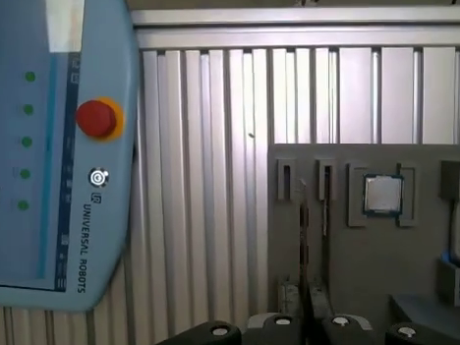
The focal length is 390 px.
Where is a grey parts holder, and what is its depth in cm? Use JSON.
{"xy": [375, 257], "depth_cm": 36.6}
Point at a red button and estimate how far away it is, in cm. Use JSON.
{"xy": [95, 118], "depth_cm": 30.7}
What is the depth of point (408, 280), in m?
0.37
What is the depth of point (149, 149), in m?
0.36
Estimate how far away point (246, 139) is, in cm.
36.4
